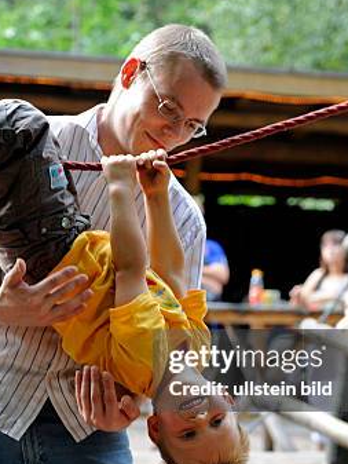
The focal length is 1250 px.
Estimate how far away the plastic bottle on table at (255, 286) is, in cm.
1199.2
